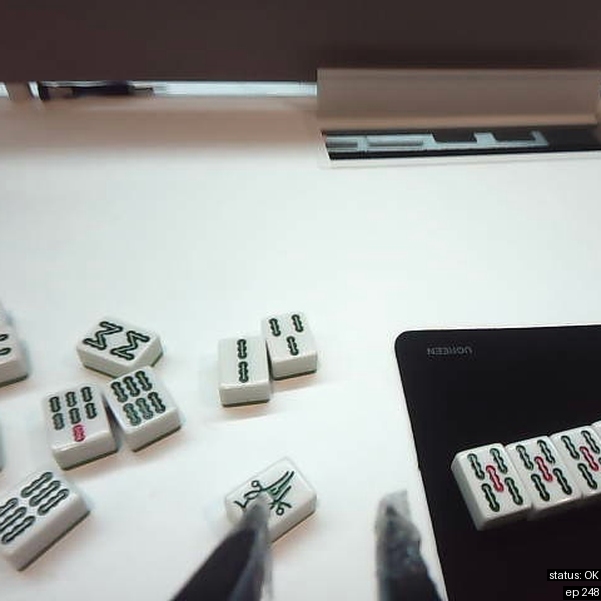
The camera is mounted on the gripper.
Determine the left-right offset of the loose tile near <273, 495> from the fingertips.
left: 2.1 in
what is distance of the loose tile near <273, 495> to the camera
12.9 in
